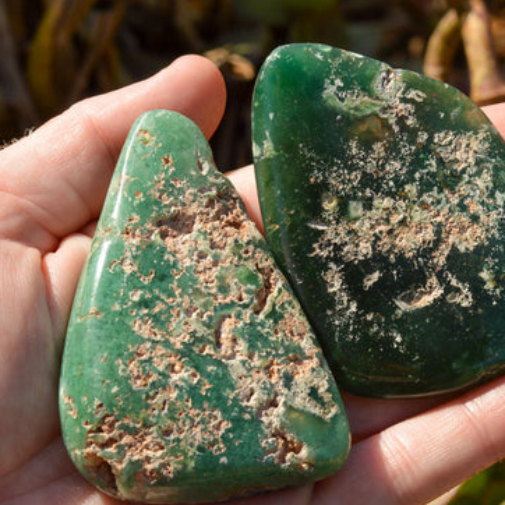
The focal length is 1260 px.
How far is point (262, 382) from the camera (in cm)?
28.3
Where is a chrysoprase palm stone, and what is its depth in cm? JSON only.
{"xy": [191, 339], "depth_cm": 28.3}
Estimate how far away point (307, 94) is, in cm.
29.2
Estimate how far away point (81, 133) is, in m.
0.303
